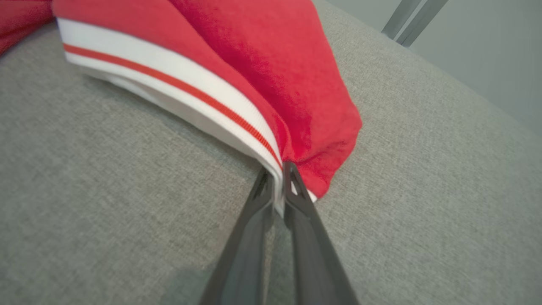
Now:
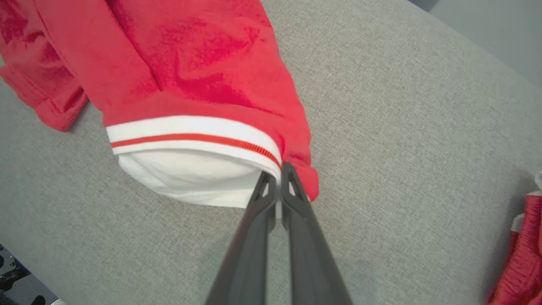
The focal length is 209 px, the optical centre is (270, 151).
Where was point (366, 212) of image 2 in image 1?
[448, 284]
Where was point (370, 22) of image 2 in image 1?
[381, 47]
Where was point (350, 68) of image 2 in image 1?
[375, 84]
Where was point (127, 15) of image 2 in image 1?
out of view
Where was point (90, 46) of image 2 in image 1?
out of view
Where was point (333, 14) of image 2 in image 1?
[343, 34]
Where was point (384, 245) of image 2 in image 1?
out of view
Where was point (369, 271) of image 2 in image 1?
out of view
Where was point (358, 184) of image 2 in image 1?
[426, 236]
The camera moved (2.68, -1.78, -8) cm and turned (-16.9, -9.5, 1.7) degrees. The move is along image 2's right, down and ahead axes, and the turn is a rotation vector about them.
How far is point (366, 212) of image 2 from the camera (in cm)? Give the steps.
In image 1: (448, 284)
Lens distortion: too large to triangulate
Depth: about 18.1 cm
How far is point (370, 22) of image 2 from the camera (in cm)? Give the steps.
In image 1: (381, 47)
Lens distortion: small
With the camera's turn undone = (381, 47) rotated by (16.9, 9.5, -1.7) degrees = (462, -75)
Disparity in y = -75 - 22 = -97 px
Pixels from centre = -75 - 151 = -226 px
Depth = (focal length * move down - pixels from centre * move ahead) / disparity = (209 * (-1.78) - (-226) * (-8)) / (-97) = (-372.02 - 1808) / (-97) = -2180.02 / (-97) = 22.5 cm
